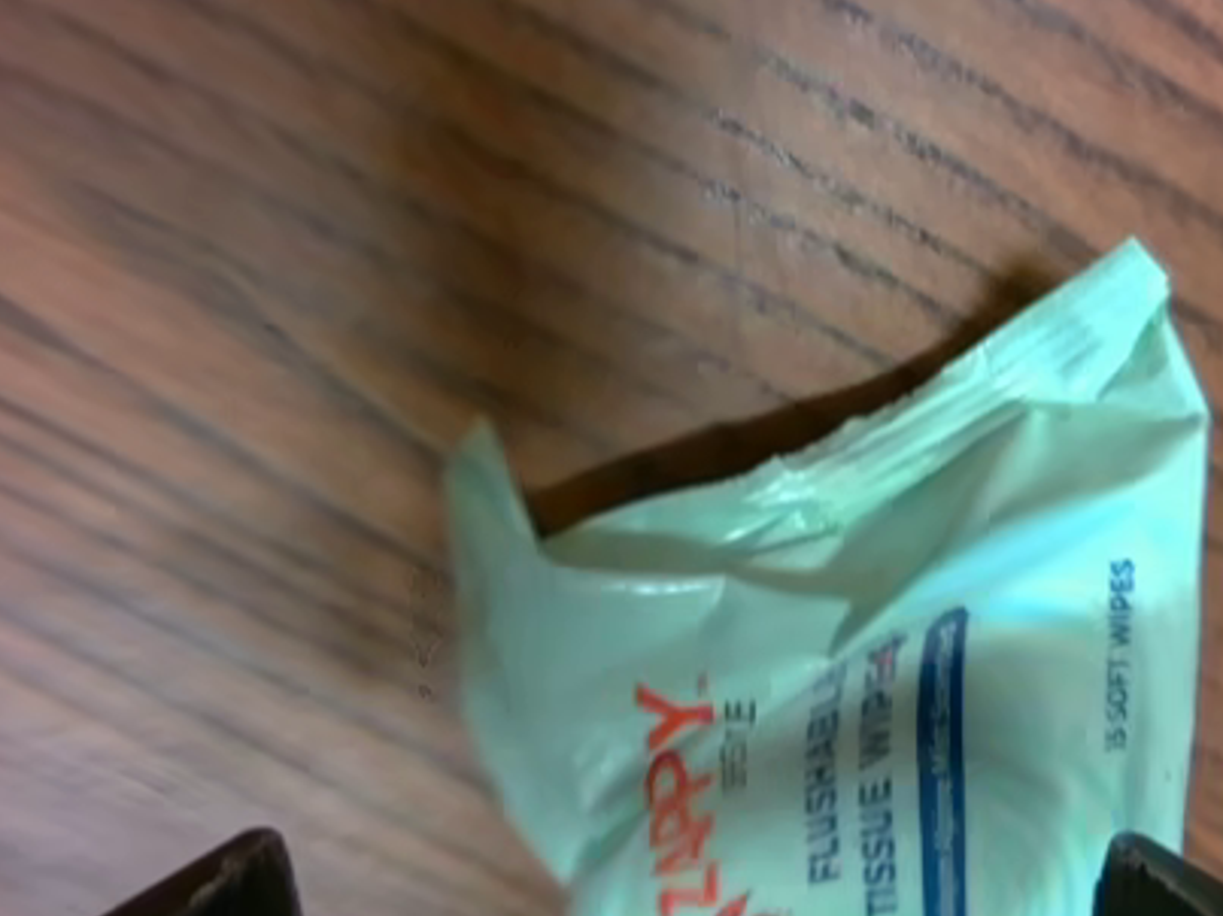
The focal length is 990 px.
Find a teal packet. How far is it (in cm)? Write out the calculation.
Pixel: (830, 671)
Opposite edges: (465, 713), (1197, 651)
Apparent size = sqrt((1197 - 465)**2 + (713 - 651)**2) = 735 px
Physical size ~ 9.4 cm
Distance = focal length * physical size / apparent size = 990 * 9.4 / 735 = 12.7 cm
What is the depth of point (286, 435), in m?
0.11
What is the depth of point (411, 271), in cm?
10.4
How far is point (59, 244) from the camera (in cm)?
9.8
